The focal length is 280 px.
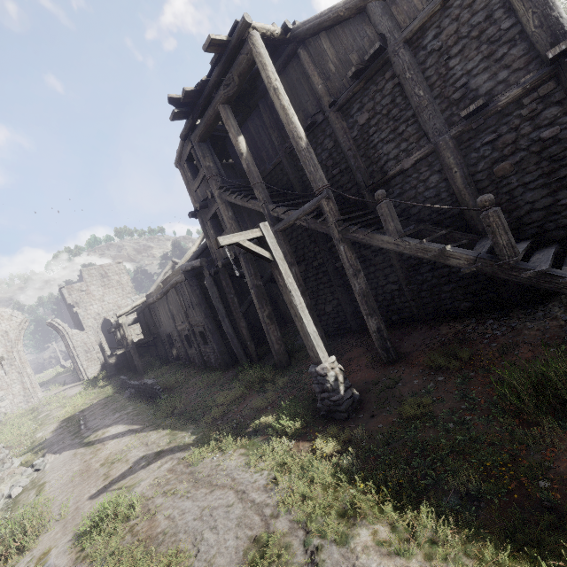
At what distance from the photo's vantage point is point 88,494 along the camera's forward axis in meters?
7.41

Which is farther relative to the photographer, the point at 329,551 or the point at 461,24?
the point at 461,24

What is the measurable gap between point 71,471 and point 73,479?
0.77m

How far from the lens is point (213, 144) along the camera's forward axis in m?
13.7

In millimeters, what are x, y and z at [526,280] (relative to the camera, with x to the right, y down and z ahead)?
(4594, -59, 5355)

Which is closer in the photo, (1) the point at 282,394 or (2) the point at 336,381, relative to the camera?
(2) the point at 336,381

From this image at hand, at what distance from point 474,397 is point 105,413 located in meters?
16.5

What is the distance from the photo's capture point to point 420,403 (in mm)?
5629

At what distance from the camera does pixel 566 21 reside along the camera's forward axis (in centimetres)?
548

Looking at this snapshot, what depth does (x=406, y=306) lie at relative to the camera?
31.3ft

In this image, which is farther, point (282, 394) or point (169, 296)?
point (169, 296)

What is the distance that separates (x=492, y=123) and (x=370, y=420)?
7.37 meters

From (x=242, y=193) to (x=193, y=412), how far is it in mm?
8146

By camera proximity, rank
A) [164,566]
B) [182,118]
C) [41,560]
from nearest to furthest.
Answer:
[164,566]
[41,560]
[182,118]

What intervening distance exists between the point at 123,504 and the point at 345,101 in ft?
39.6

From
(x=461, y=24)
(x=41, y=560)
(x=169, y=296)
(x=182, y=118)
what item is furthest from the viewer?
(x=169, y=296)

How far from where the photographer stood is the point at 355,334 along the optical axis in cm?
1102

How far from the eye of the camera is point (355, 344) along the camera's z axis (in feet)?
33.5

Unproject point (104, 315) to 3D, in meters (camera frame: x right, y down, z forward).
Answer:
(-19.27, 3.49, 30.61)

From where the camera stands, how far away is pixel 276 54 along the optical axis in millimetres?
10219

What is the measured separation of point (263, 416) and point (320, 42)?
11.6m

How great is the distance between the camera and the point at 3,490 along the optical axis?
9609 millimetres

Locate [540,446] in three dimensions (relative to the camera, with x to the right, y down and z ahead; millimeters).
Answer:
(3470, 2192, 3822)
